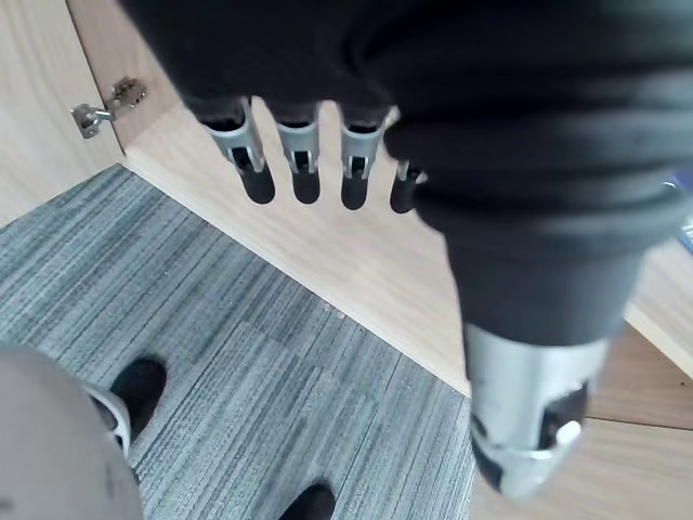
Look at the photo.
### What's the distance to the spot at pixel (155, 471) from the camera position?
~486 mm.

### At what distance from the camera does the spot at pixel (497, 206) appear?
~42 mm.

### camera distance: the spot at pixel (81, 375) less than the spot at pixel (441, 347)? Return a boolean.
True

